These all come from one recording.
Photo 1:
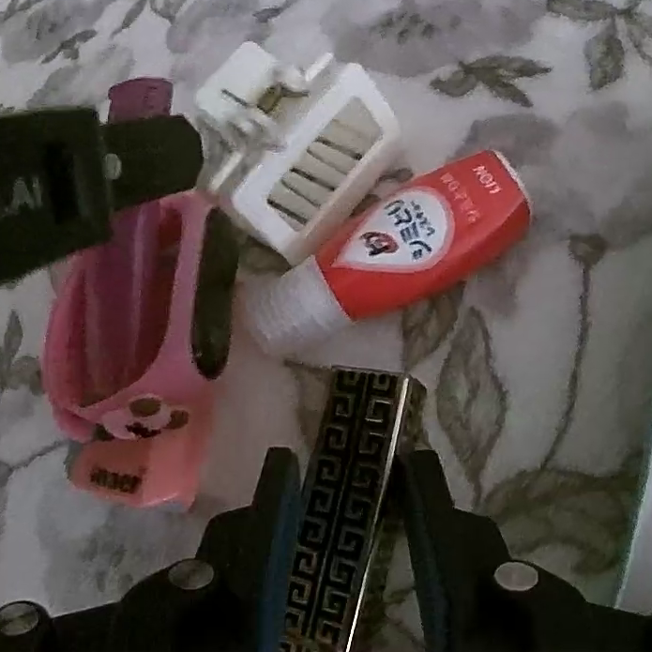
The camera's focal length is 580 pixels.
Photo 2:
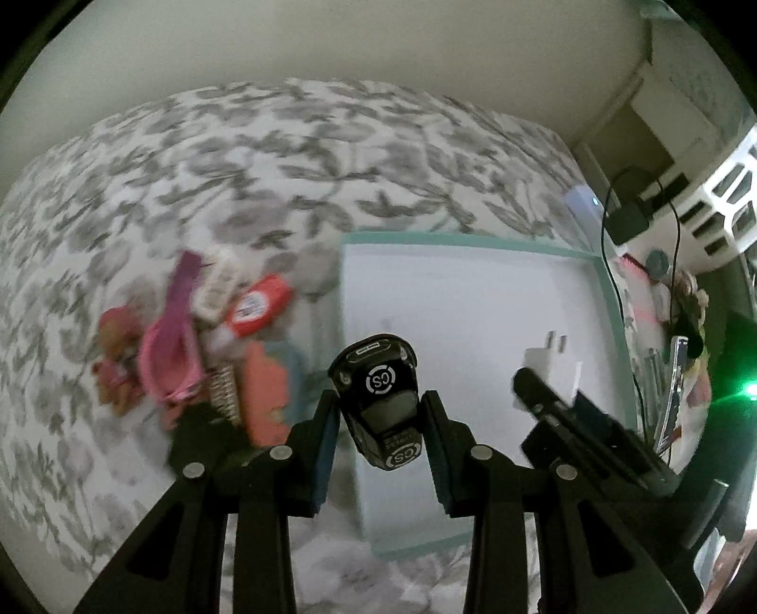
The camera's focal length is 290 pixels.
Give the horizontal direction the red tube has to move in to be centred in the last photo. right
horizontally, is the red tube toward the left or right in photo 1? right
